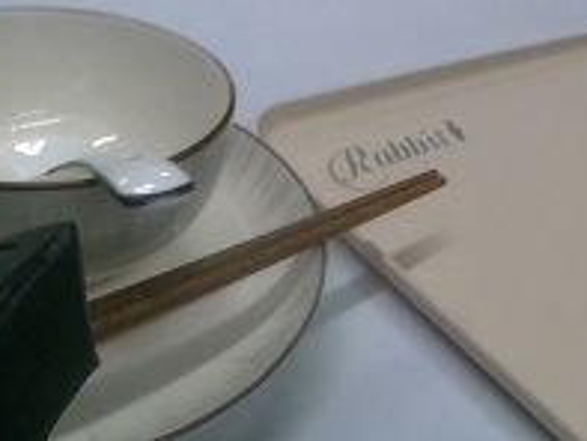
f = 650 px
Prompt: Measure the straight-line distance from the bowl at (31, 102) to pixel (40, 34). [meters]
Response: I'd say 0.026 m.

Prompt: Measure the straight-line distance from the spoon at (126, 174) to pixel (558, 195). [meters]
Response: I'd say 0.253 m.

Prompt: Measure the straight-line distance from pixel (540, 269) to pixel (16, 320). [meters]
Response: I'd say 0.252 m.

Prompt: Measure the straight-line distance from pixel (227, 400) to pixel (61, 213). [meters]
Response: I'd say 0.068 m.

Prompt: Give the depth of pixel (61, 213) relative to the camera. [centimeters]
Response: I'd estimate 16.6 cm.

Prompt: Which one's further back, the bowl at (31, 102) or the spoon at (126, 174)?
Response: The bowl, by depth.

